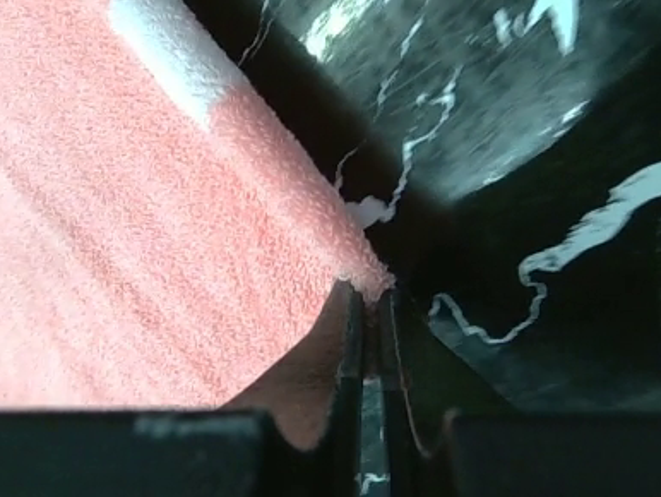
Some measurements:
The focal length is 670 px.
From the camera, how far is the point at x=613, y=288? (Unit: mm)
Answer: About 127 mm from the camera.
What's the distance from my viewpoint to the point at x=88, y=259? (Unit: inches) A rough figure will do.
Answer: Roughly 8 in.
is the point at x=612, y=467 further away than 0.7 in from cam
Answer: yes
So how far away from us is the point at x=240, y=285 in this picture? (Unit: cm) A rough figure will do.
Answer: Close to 17 cm.
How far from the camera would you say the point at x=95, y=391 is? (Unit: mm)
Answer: It's about 232 mm away.
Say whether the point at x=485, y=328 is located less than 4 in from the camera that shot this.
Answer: no
